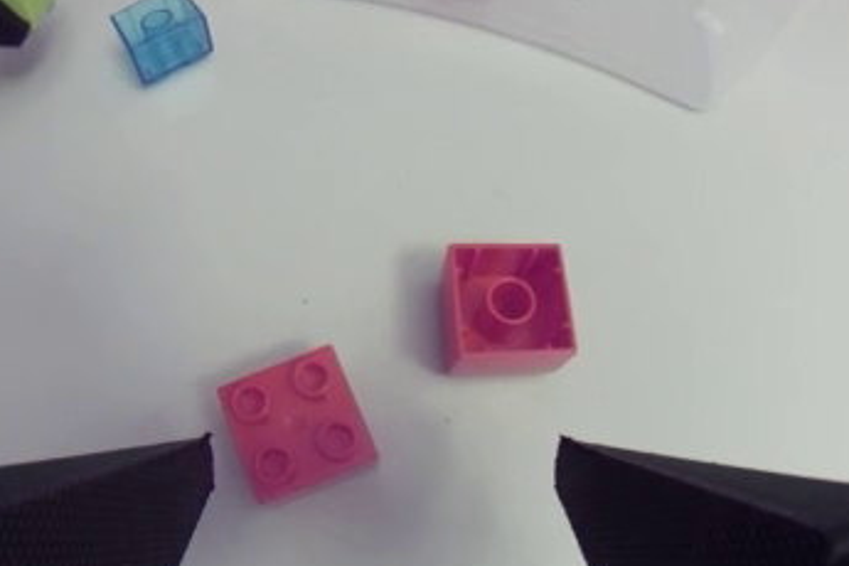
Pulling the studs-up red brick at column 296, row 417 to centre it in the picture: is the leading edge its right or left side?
right
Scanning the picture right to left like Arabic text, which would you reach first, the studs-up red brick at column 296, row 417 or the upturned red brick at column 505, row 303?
the upturned red brick
